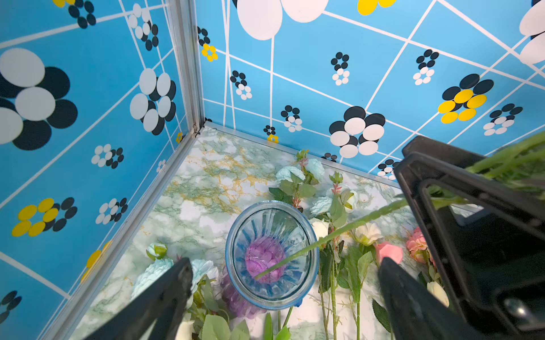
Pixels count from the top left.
what's the side-to-side gap from the fingers to the pink flower at (387, 250)
Answer in a sentence. -> The side-to-side move that centers the gripper on the pink flower at (387, 250) is 9.3in right.
Is the gripper going to be short of the blue flower at (284, 174) even after moving 7in in the direction it points? (Y/N) -> Y
Which side of the fingers is the blue flower at (284, 174) on, and how far over? Answer in a sentence. -> The side offset from the fingertips to the blue flower at (284, 174) works out to 0.3in right.
What is the depth gap between the gripper fingertips and the pink flower at (387, 250), along the approach direction only? Answer in a sentence. -> Projected onto the approach axis, the distance from the fingertips to the pink flower at (387, 250) comes to 9.2in.
